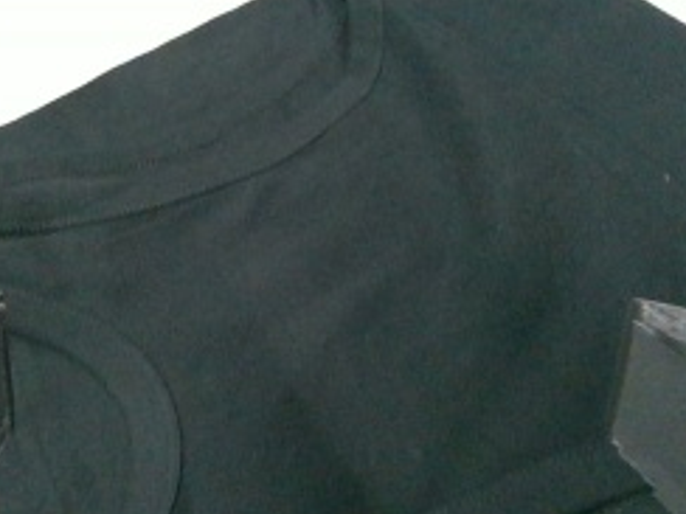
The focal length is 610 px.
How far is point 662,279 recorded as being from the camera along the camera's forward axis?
0.215 m

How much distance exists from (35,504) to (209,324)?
0.262 ft

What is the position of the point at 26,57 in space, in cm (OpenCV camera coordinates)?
(-16.9, -10.8, 30.7)

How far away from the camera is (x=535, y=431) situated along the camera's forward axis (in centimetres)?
18.5

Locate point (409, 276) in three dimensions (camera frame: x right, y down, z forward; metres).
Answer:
(0.022, 0.007, 0.219)

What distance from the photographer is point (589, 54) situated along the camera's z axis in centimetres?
28.0

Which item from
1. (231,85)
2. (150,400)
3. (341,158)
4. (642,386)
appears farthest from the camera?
(231,85)

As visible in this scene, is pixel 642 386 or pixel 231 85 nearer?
pixel 642 386

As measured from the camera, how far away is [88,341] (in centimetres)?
20.6

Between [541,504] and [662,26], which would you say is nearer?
[541,504]

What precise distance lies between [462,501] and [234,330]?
89 mm

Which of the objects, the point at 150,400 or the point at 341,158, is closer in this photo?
the point at 150,400

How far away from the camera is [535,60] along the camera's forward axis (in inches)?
11.05

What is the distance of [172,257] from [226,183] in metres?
0.040

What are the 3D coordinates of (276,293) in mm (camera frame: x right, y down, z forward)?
(-24, 13, 218)

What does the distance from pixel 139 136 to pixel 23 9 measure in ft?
0.472

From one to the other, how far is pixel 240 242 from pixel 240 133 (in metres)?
0.059

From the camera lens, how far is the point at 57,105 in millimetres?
283

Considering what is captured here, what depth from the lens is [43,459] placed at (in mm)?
183

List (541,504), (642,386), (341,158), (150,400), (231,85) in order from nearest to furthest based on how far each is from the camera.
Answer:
(642,386), (541,504), (150,400), (341,158), (231,85)

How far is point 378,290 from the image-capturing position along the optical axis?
216mm

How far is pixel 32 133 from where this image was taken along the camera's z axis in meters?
0.273
